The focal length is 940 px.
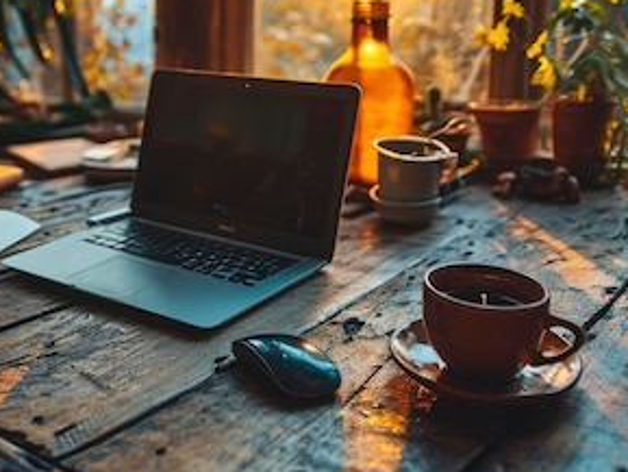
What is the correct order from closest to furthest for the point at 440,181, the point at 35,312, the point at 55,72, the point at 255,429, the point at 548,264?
the point at 255,429 < the point at 35,312 < the point at 548,264 < the point at 440,181 < the point at 55,72

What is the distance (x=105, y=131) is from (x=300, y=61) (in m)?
0.49

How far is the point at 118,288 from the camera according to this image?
1.12 meters

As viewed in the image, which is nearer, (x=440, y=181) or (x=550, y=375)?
(x=550, y=375)

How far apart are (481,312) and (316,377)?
0.16 meters

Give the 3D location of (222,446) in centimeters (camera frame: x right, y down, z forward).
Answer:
(-7, 17, 76)

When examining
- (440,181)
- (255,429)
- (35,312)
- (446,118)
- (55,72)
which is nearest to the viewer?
(255,429)

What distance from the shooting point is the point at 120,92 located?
246 cm

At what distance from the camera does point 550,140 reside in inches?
72.4

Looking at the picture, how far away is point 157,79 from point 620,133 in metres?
0.84

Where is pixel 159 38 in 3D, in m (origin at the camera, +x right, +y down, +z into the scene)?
(-0.38, -0.48, 2.25)

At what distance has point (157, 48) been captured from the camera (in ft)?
7.45

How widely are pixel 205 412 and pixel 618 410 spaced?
14.1 inches

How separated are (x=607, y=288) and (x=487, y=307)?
407mm

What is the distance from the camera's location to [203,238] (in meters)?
1.33

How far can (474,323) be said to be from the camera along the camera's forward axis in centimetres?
83

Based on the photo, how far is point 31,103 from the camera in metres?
2.40

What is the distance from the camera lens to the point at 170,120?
1.44m

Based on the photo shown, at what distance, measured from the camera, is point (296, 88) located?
51.9 inches

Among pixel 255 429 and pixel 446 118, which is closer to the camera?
pixel 255 429

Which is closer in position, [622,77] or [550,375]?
[550,375]

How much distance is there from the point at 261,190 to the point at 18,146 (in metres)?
0.98

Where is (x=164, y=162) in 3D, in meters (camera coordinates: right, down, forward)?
(-0.23, -0.11, 1.43)
